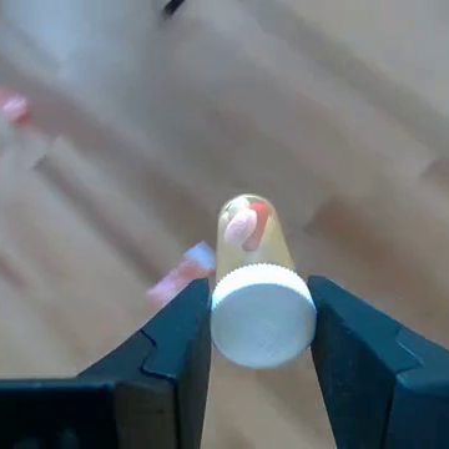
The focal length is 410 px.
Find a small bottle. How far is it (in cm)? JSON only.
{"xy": [263, 307], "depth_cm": 8.9}
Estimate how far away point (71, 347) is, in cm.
38.1
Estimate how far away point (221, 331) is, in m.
0.09
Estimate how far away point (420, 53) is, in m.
0.34
